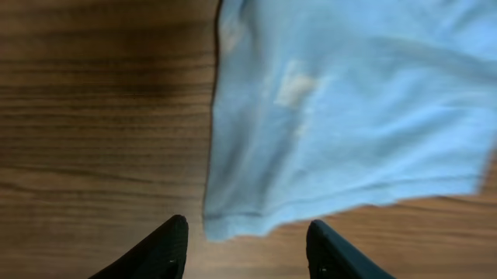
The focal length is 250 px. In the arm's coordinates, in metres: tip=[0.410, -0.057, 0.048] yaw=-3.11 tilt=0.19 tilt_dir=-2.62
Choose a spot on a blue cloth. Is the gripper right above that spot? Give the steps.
Blue cloth: at (356, 101)
Where the gripper would land: (231, 165)
Offset right in the image ≈ 0.071 m
Offset up in the image ≈ 0.036 m
Image right, in the arm's axes = (cos(yaw), sin(yaw)) = (cos(-3.11), sin(-3.11)) = (-1.000, -0.032)
Image up, in the arm's axes = (-sin(yaw), cos(yaw)) = (0.032, -1.000)
Move = offset right × image right + offset up × image up = 0.071 × (-1.000, -0.032) + 0.036 × (0.032, -1.000) = (-0.070, -0.038) m
Goal = tip + move = (0.410, -0.057) + (-0.070, -0.038) = (0.340, -0.095) m
Length of the move = √((-0.070)² + (-0.038)²) = 0.080 m
Lined up (within 0.02 m)? 0.080 ≥ 0.02, so no
